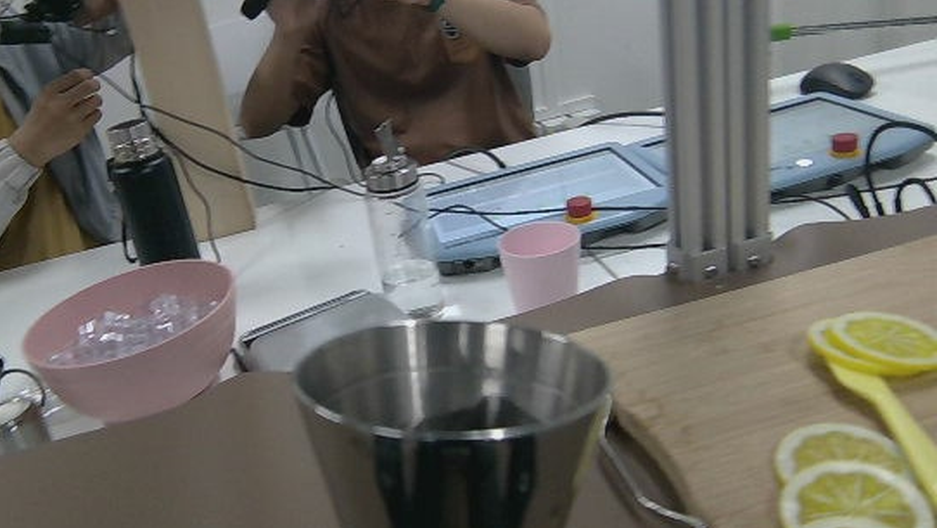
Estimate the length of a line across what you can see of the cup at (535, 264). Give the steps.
Actual span ≈ 6.7 cm
Opposite edges: (505, 273), (578, 252)
Apparent span = √((578 - 505)² + (273 - 252)²) = 76 px
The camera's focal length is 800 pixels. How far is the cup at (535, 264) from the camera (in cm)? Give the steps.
Depth = focal length · actual span / apparent span = 800 · 6.7 / 76 = 70.5 cm
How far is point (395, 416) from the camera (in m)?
0.204
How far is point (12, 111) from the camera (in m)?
1.405
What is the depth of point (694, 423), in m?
0.412
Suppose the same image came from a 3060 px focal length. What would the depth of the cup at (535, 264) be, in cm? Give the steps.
Depth = focal length · actual span / apparent span = 3060 · 6.7 / 76 = 269.8 cm
